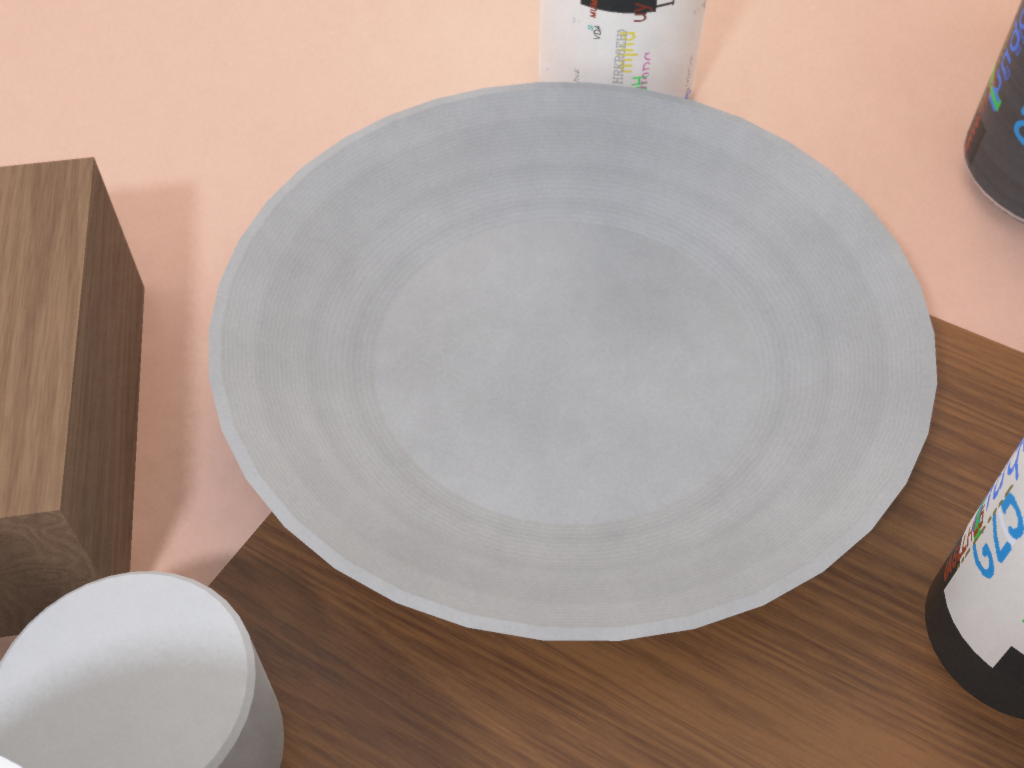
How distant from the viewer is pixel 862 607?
0.877ft

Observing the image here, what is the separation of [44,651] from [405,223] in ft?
0.531

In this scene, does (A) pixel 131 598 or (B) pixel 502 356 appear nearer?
(A) pixel 131 598

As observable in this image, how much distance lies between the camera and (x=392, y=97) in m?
0.385

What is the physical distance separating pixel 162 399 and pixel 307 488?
0.218ft

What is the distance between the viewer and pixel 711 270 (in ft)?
1.076

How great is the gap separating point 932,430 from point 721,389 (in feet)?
0.186

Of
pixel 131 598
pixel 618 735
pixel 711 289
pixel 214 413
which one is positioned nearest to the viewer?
pixel 131 598

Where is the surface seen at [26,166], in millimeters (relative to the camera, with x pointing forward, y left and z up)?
(289, 125, 56)

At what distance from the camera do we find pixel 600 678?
0.842 feet

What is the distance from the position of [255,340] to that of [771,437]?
136 mm

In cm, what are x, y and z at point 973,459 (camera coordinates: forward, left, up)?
(29.3, -12.1, -2.0)

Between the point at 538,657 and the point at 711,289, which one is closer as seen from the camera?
the point at 538,657

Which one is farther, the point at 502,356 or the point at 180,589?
the point at 502,356

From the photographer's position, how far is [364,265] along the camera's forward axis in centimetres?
32.3

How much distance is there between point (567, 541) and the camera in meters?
0.271

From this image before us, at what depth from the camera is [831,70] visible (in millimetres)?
394

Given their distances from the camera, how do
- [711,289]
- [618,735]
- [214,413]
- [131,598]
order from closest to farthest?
[131,598], [618,735], [214,413], [711,289]

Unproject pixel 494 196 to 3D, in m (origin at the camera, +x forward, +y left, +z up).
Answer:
(0.341, 0.005, 0.057)

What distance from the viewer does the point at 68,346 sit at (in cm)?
25.3

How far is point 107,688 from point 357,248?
149 mm

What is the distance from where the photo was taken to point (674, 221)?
1.104 ft

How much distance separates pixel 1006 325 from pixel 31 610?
0.885 ft
